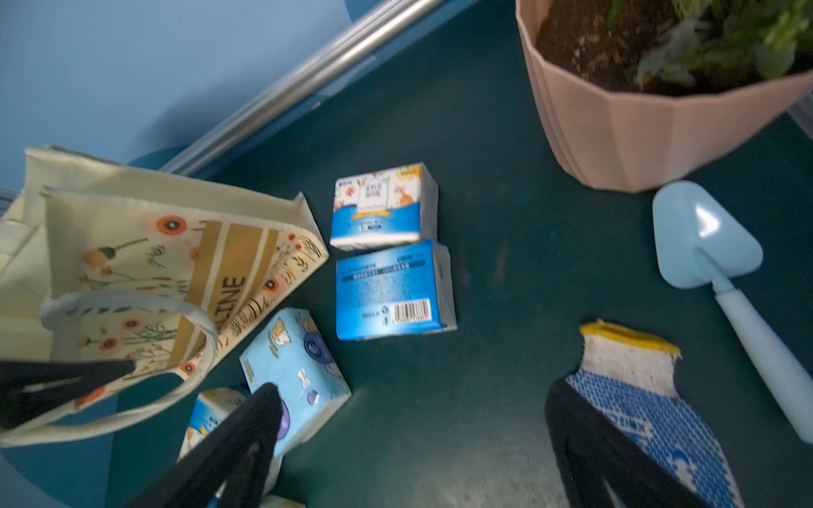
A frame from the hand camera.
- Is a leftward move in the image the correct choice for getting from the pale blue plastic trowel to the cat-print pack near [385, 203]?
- Yes
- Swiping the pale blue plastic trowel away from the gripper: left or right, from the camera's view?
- Right
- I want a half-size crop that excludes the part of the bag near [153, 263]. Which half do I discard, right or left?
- Left
